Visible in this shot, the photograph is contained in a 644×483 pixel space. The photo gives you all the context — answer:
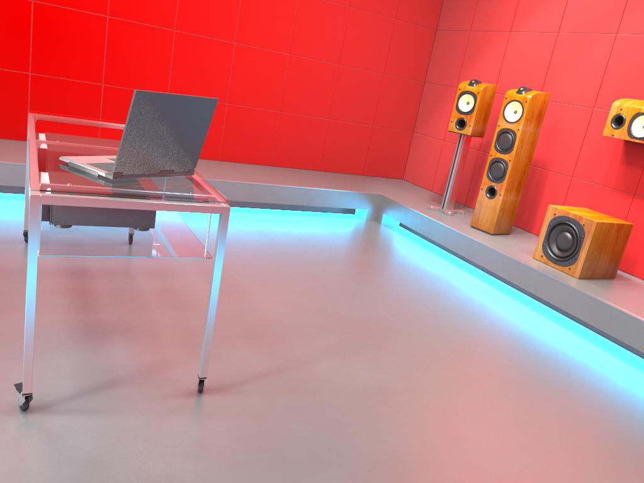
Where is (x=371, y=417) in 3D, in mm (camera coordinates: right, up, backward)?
(175, -622, -1973)

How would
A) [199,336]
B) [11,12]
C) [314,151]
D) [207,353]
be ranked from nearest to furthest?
[207,353] < [199,336] < [11,12] < [314,151]

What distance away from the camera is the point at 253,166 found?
4977 mm

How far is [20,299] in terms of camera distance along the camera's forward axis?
233 centimetres

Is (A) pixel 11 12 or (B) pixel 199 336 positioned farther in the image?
(A) pixel 11 12

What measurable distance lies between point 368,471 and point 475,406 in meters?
0.67

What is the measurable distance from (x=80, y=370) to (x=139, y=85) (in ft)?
10.1

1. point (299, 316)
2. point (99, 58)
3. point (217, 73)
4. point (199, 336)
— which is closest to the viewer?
point (199, 336)

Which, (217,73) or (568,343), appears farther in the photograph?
(217,73)

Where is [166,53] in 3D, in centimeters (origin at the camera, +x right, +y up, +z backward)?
(-124, 150, -444)

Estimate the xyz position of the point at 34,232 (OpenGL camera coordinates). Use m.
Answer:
(-0.77, 0.02, -1.49)

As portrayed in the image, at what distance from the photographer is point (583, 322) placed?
3300mm

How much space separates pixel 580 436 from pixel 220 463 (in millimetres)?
1368

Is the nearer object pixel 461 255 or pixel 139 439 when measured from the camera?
pixel 139 439

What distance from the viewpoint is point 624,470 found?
1.95 m

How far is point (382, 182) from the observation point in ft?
17.9

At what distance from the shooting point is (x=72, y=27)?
4.09 m

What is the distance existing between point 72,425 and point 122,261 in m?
1.40

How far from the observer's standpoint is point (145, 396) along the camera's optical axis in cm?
185

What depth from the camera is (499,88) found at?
472 cm

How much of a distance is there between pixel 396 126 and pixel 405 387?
385cm

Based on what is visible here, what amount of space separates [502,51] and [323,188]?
191cm

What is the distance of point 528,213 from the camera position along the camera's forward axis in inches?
174
